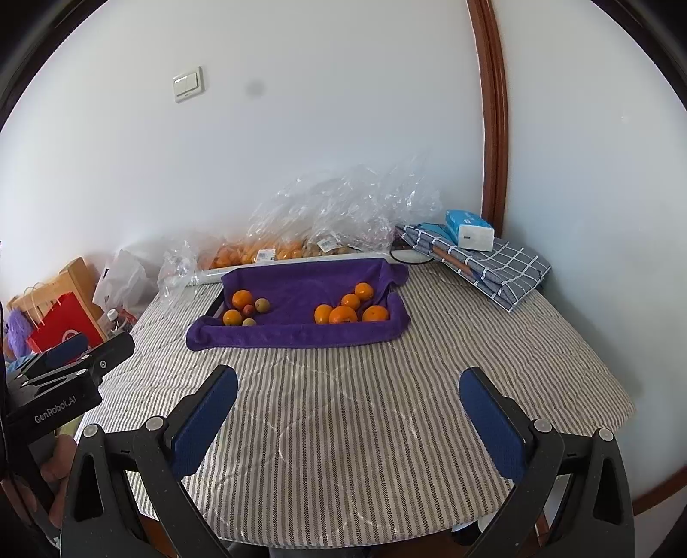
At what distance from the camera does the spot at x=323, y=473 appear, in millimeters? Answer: 228 mm
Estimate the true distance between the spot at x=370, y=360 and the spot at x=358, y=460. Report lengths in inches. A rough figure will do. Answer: 6 in
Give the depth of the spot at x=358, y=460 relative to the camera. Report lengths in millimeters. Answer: 239 mm
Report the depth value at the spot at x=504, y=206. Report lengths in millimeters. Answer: 650 mm
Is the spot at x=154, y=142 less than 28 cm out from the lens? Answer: no
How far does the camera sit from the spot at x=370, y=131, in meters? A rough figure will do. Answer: 0.58 m
